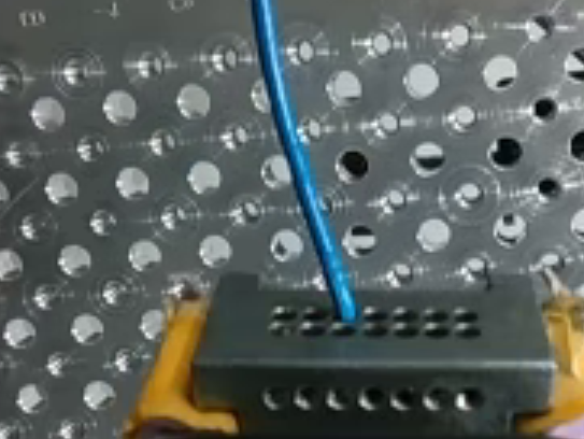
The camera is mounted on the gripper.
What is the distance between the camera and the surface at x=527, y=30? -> 23.7 centimeters
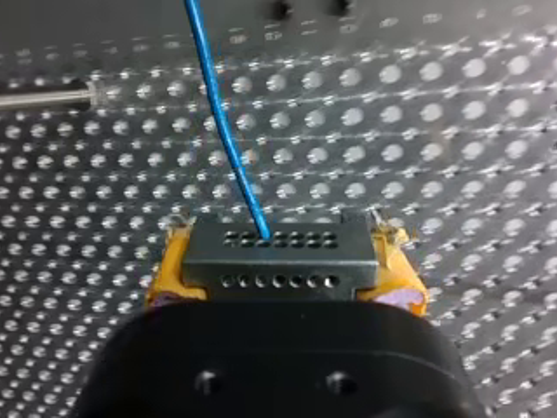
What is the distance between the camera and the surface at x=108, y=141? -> 32.2 centimeters
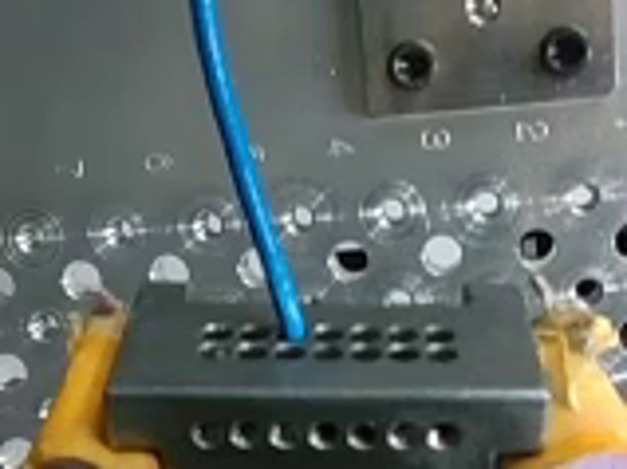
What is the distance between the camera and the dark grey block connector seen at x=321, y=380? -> 12.3 centimeters
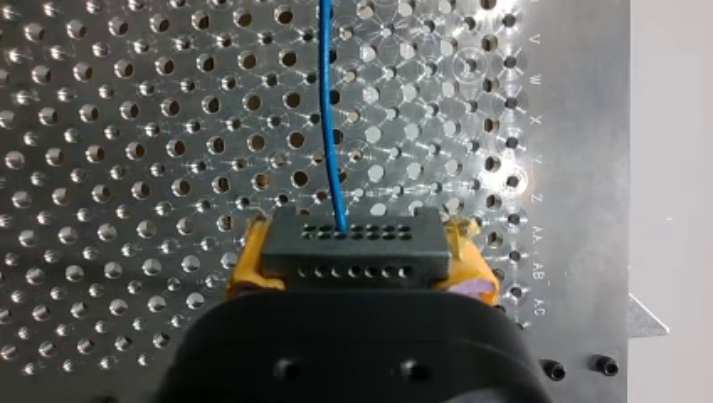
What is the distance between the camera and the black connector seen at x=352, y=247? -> 11.7 centimeters
